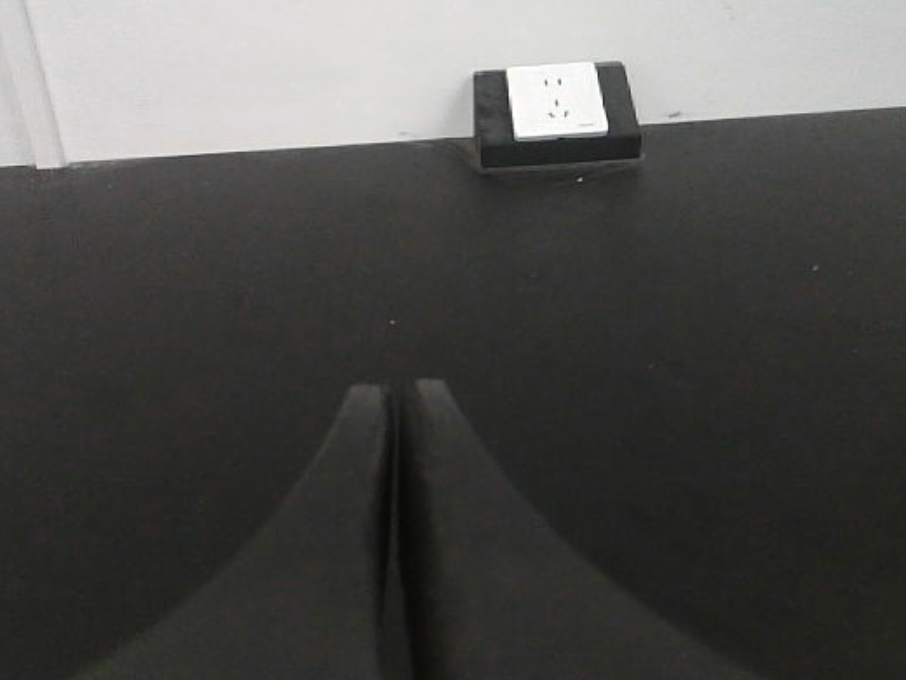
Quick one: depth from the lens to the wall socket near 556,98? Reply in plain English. The wall socket near 556,98 appears at a camera distance of 80.5 centimeters.
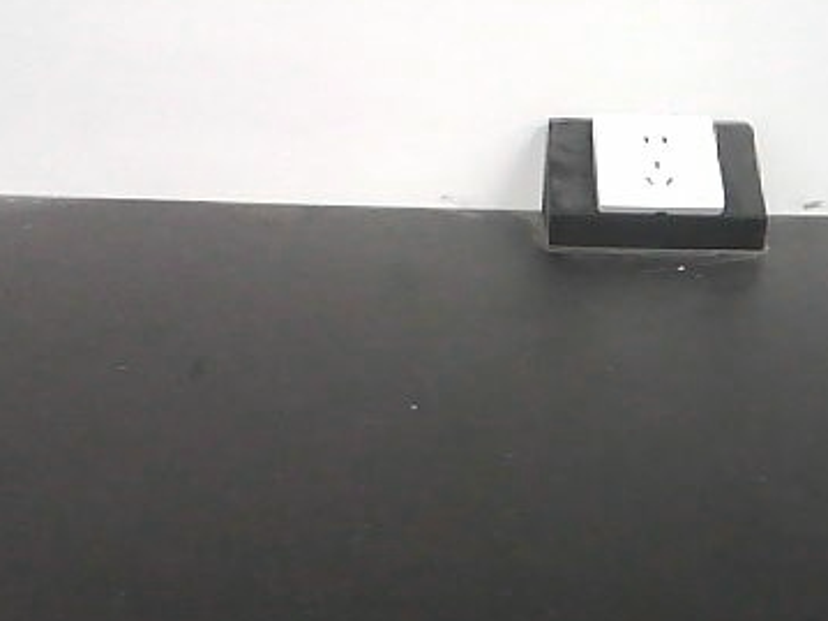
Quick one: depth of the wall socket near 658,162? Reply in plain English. The wall socket near 658,162 appears at a camera distance of 78.2 centimeters.
